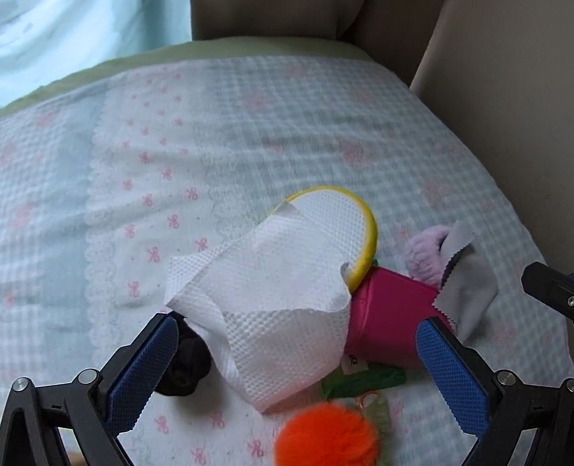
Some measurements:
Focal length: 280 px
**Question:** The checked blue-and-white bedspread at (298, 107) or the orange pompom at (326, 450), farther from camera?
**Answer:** the checked blue-and-white bedspread

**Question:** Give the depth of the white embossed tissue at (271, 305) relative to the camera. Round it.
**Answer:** about 17cm

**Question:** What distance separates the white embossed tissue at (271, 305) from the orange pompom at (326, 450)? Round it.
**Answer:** about 10cm

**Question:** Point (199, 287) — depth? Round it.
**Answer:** about 20cm

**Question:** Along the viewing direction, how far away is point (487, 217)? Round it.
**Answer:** about 31cm

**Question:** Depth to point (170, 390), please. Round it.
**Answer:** about 17cm

